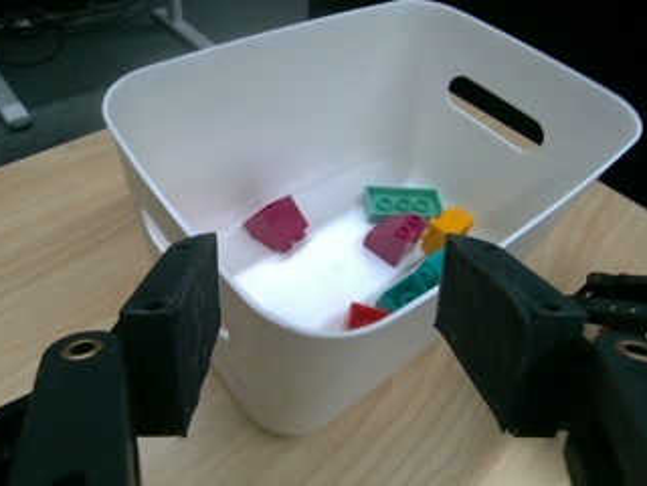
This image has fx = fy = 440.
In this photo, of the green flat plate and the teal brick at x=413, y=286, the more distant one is the green flat plate.
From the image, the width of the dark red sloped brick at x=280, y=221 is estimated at four centimetres.
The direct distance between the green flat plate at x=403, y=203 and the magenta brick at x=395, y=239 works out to six centimetres.
